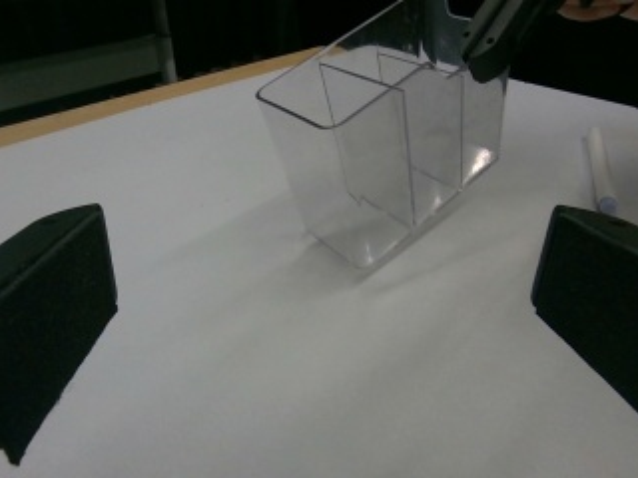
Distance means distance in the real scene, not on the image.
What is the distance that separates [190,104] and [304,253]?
29.4cm

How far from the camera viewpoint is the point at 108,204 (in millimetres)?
325

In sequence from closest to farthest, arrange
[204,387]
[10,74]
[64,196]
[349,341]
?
[204,387], [349,341], [64,196], [10,74]

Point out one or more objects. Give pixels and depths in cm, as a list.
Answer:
- box (387, 150): 23.3 cm
- stick (601, 174): 37.7 cm

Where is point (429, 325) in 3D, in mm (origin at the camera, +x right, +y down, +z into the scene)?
(61, 48, 245)

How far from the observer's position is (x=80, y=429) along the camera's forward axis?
185mm

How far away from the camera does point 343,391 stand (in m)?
0.210

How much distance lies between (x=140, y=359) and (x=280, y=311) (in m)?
0.079

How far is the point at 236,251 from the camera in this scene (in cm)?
28.8

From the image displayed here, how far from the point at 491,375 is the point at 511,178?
0.217m

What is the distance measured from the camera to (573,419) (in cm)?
20.6

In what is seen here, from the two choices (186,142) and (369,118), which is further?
(186,142)

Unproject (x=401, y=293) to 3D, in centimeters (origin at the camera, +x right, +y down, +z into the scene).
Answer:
(4.9, 3.3, 26.5)

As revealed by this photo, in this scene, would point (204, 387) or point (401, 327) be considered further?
point (401, 327)

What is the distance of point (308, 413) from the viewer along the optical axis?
199 mm

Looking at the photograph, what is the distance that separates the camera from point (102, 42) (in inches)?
63.53

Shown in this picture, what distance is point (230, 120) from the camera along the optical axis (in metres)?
0.459

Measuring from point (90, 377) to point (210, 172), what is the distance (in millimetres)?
208
